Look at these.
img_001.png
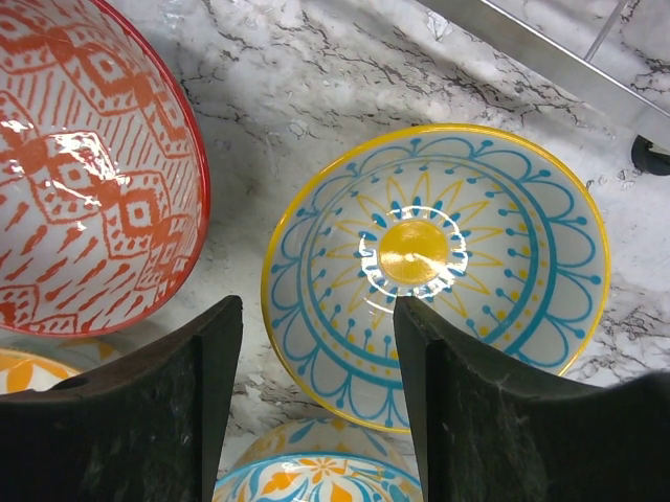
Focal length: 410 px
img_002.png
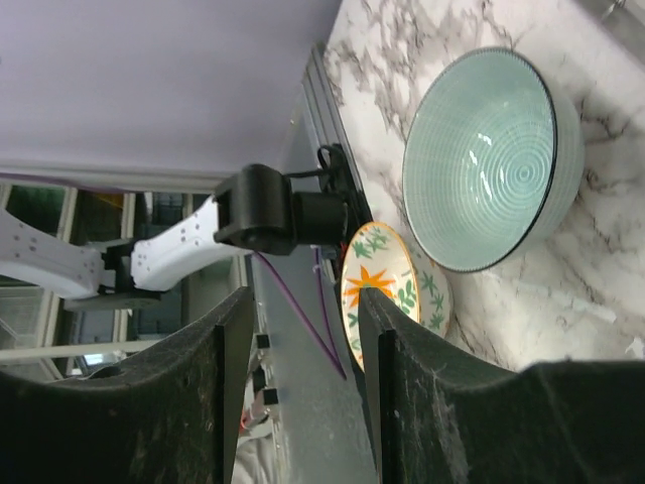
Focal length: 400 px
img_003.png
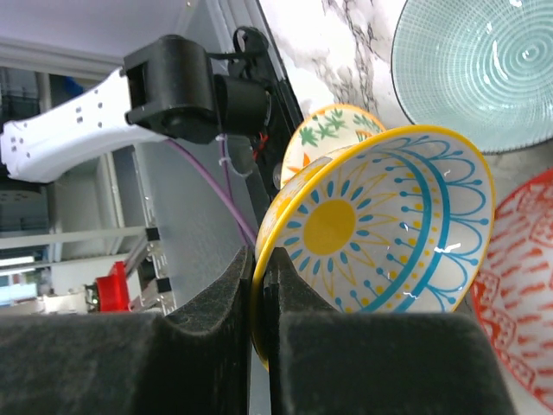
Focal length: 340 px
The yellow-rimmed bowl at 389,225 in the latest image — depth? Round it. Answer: About 0.18 m.
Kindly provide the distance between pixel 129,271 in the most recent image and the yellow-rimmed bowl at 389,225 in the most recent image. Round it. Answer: roughly 0.90 m
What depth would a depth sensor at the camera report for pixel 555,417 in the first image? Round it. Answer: 0.05 m from the camera.
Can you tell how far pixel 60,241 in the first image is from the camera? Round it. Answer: About 0.17 m from the camera.
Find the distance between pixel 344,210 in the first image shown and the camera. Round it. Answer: It's about 0.17 m away.
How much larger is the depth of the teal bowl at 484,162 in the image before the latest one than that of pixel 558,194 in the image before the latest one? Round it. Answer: Depth difference is 0.08 m.
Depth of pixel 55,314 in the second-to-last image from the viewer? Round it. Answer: Depth: 1.81 m.
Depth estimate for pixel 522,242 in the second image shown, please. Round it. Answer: Approximately 0.17 m.
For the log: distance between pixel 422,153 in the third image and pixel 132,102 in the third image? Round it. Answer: Close to 0.27 m.
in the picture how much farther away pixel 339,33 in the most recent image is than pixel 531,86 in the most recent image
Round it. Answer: 0.12 m, approximately.
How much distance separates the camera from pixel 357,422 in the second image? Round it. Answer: The depth is 0.45 m.
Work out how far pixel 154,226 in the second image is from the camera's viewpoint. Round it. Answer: Pixel 154,226 in the second image sits about 2.18 m away.
